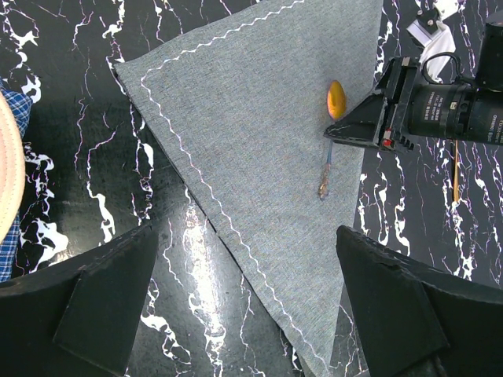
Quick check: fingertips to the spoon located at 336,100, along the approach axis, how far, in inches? 11.8 inches
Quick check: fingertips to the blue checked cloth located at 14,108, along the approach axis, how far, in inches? 4.0 inches
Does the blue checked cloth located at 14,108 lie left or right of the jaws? left
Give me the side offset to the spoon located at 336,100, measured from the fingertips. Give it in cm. right: 11.9 centimeters
